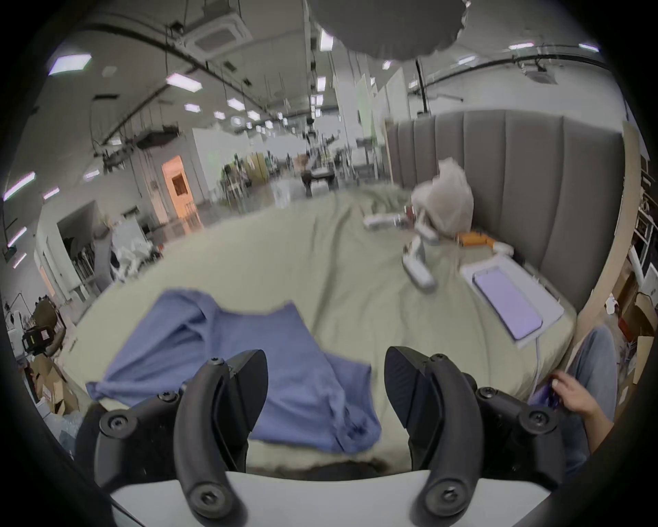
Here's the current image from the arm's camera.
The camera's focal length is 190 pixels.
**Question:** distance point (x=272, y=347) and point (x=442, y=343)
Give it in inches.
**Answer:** That's roughly 10.4 in.

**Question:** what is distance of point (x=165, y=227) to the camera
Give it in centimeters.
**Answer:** It's 539.1 cm away.

